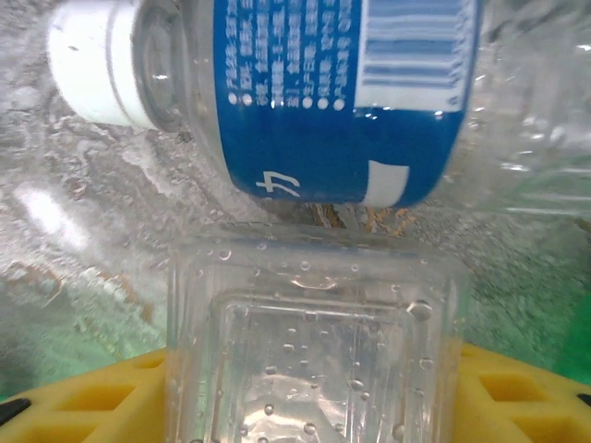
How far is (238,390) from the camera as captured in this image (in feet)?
0.220

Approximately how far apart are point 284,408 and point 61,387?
1.69 inches

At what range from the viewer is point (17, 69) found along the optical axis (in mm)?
128

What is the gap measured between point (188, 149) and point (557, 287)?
0.133 m

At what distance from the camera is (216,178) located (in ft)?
0.410

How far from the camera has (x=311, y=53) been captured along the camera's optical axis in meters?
0.059

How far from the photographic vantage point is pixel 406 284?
66 millimetres

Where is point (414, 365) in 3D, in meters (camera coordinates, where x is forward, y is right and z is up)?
(0.066, 0.022, -0.026)

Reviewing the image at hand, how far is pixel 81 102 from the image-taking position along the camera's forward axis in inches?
3.12

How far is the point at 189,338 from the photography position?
68 mm

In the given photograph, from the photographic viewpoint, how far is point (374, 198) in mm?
74

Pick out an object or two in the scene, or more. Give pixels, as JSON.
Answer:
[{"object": "clear square-sided bottle", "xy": [314, 332]}]

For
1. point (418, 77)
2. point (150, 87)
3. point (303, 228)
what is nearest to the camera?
point (418, 77)

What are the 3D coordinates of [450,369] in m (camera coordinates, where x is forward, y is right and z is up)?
(0.067, 0.029, -0.028)

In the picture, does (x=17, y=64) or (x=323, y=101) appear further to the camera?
(x=17, y=64)

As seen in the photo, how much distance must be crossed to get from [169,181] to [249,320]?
0.077m

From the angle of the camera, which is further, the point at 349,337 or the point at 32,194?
the point at 32,194

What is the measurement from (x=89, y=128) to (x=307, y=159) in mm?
99
